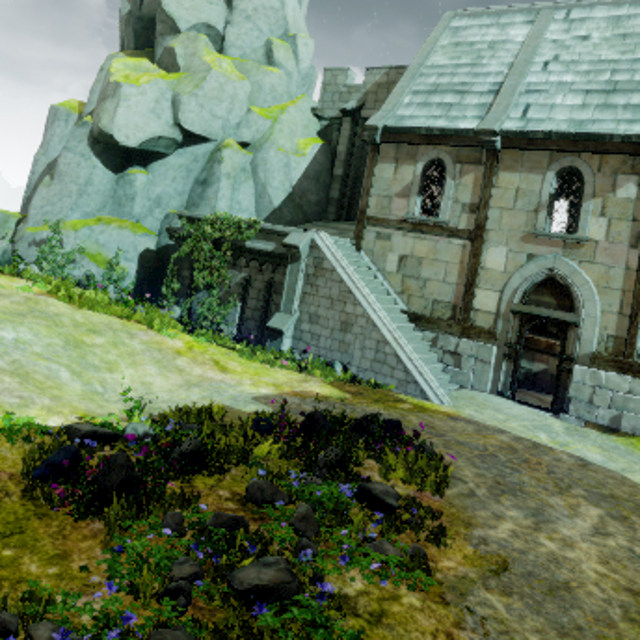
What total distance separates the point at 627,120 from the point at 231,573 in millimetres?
15432

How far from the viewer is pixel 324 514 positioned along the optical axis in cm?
752

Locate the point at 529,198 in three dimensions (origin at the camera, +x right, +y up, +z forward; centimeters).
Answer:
(594, 355, 1674)

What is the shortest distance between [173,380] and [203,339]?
9.05ft

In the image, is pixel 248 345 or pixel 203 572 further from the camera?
pixel 248 345

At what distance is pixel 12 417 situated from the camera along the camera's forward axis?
8099mm

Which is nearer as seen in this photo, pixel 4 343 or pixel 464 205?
pixel 4 343

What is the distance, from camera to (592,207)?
15.9 meters

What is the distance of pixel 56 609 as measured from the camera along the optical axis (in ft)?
15.9

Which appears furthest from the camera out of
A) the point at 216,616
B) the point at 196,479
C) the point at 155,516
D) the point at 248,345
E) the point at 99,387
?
the point at 248,345

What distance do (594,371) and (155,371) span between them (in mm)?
10767

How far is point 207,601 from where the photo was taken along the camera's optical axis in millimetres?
5483

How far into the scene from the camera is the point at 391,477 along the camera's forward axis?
30.5 ft

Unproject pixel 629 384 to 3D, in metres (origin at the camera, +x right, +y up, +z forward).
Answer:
(7.63, -1.45, 15.35)

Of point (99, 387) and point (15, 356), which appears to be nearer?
point (15, 356)

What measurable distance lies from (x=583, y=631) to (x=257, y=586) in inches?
127

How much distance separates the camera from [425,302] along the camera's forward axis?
1841 centimetres

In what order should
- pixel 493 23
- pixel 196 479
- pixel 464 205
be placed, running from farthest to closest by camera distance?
pixel 493 23 → pixel 464 205 → pixel 196 479

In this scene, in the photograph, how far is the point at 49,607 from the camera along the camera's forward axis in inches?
190

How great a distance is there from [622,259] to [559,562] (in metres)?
10.3

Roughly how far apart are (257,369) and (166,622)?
409 inches

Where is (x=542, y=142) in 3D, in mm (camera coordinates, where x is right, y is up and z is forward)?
(6242, 5056, 16281)

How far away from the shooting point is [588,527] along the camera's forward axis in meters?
9.23
